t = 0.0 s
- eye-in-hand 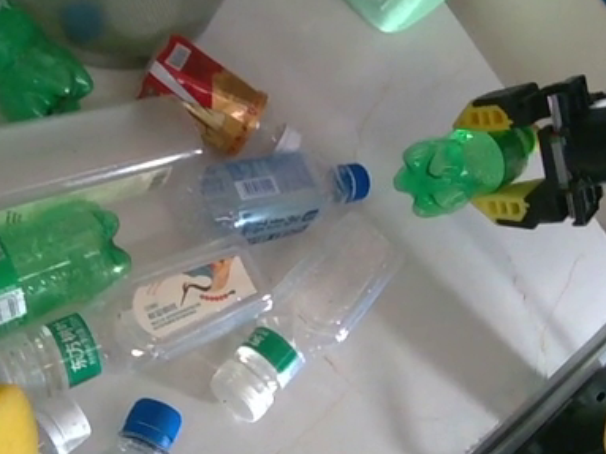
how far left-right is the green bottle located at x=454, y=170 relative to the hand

Right 104 millimeters

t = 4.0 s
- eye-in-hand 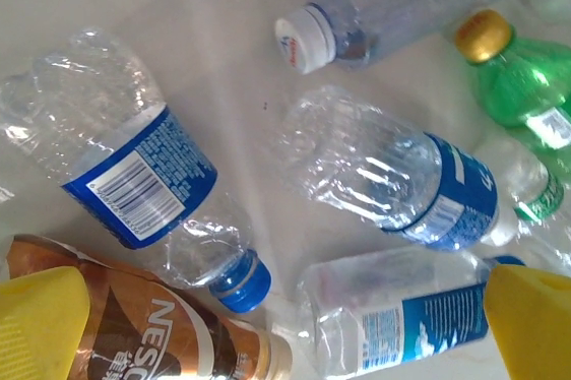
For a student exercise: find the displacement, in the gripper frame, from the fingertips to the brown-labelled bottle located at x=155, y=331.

Left 56 millimeters; down 82 millimeters; forward 52 millimeters

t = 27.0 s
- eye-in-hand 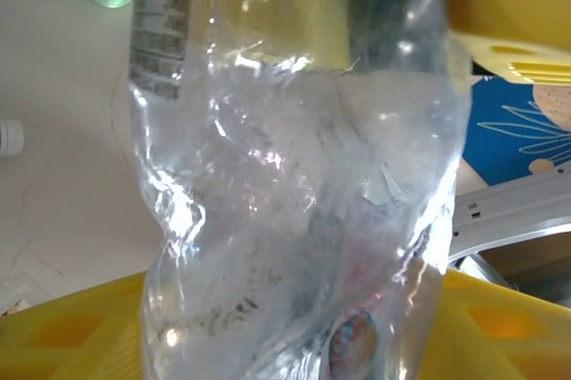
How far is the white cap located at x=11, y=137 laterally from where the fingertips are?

Left 222 millimeters

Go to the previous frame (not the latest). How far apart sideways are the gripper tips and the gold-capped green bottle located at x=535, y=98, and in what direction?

Right 154 millimeters

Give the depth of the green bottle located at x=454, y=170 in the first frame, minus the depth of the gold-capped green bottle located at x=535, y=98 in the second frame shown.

221 millimeters

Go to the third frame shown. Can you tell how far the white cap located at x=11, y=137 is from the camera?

325 millimeters

